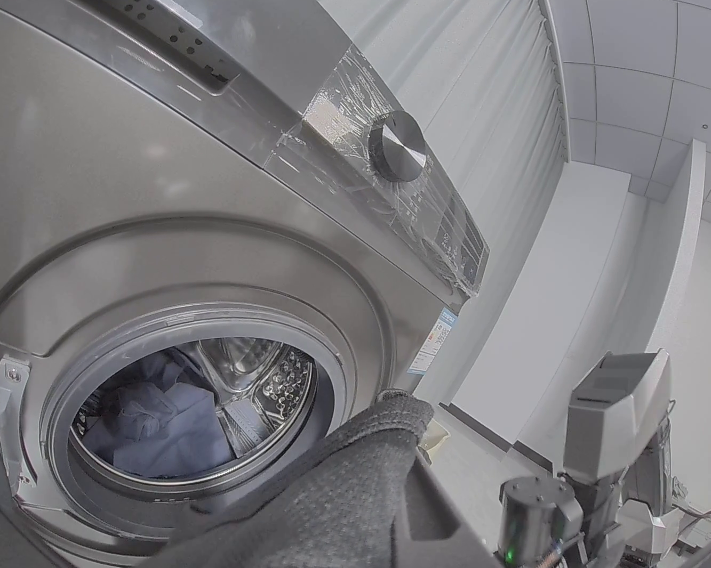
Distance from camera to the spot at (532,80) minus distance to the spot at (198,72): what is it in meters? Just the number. 1.210
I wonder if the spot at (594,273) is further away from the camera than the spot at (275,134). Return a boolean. True
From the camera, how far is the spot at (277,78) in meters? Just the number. 0.138
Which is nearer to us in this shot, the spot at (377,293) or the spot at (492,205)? spot at (377,293)
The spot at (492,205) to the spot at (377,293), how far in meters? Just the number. 1.529
